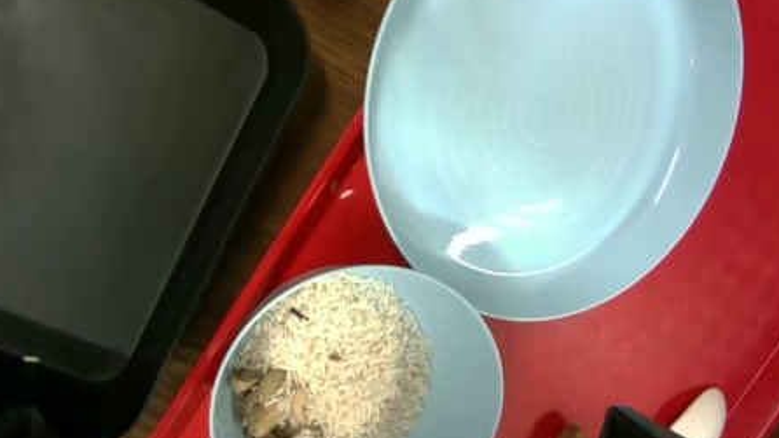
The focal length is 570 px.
Sideways direction to move the gripper away from the plate at (554, 95)?
A: right B: left
B

Assuming the fingertips can cover 8 inches in a straight line, is the red tray at (744, 321) close enough for them to reach?
A: No B: Yes
A

Assess: does a 17 inches forward motion of the gripper leave the fingertips short of the plate at (554, 95)?
A: No B: Yes
A

To get to the red tray at (744, 321), does the plate at (554, 95) need to travel up or down in the frame?
A: up B: down
B

